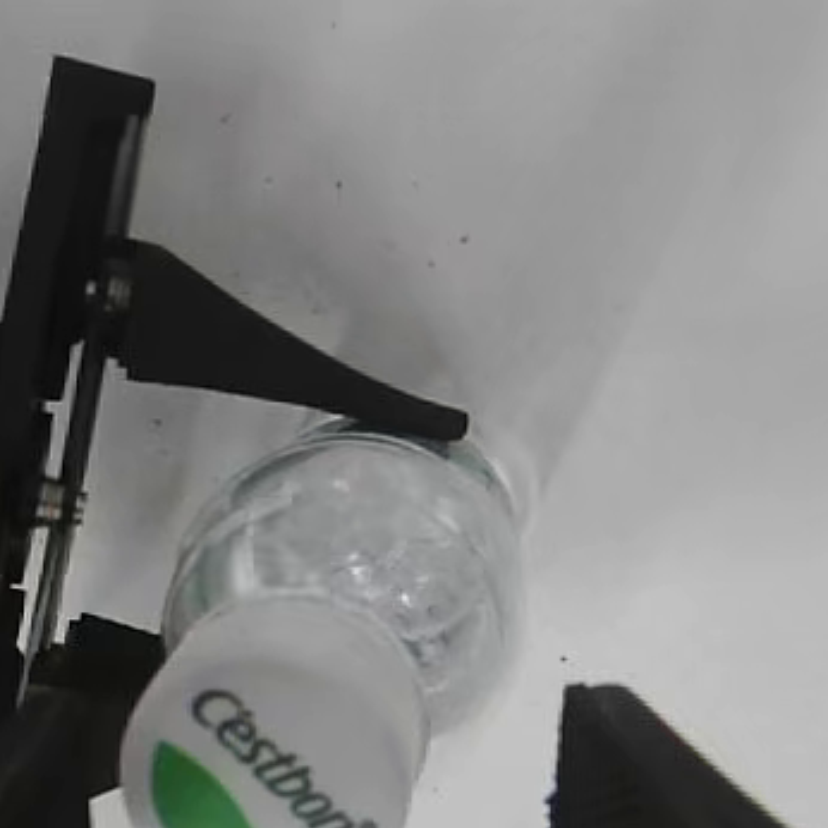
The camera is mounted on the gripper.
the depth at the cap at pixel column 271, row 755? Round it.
About 5 inches.
